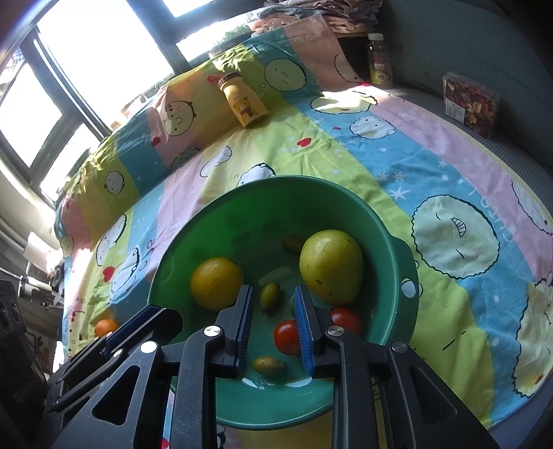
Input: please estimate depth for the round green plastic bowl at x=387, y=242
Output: Looks like 4.7 in.
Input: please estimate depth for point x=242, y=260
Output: Looks like 9.6 in.
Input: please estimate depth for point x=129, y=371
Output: Looks like 2.0 in.
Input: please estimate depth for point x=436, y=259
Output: Looks like 6.5 in.
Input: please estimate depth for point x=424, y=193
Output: Looks like 8.3 in.
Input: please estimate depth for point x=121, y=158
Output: Looks like 18.2 in.
